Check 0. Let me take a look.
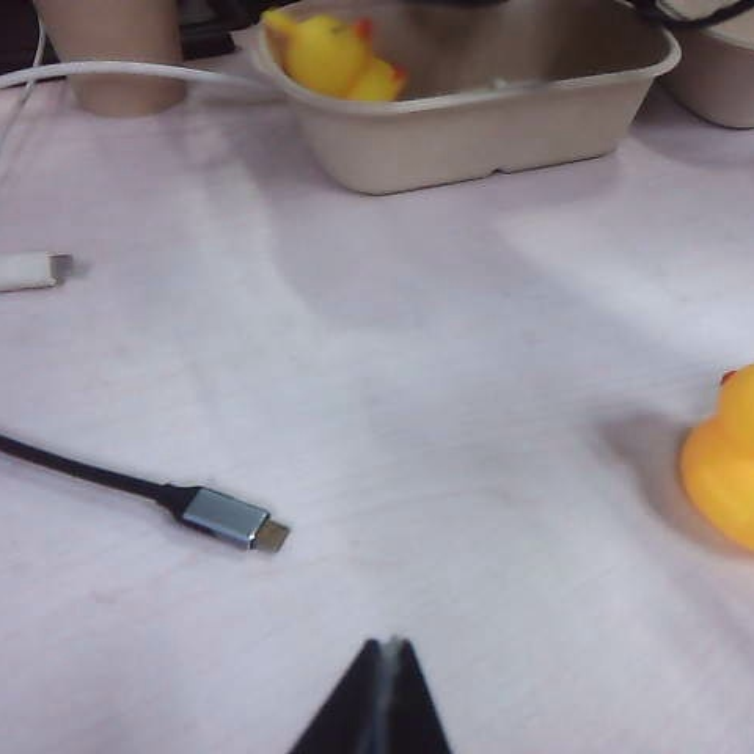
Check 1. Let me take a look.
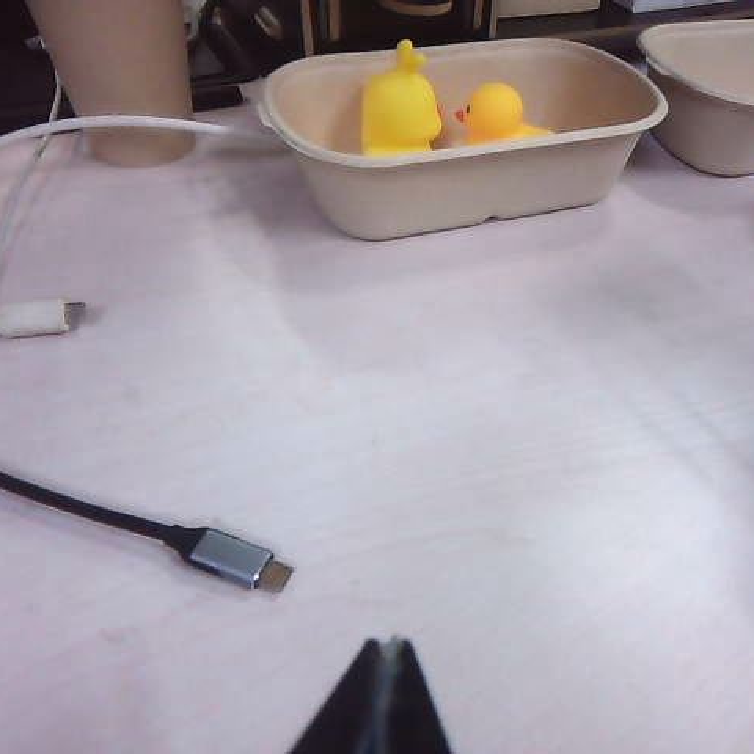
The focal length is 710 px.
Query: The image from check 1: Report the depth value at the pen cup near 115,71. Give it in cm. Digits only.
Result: 32.6
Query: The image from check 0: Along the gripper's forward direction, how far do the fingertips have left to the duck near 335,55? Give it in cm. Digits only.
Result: 27.3
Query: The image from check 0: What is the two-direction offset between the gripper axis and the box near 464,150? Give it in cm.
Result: right 0.8 / up 1.7
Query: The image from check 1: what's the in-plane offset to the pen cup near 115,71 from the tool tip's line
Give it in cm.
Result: left 15.1 / up 4.4
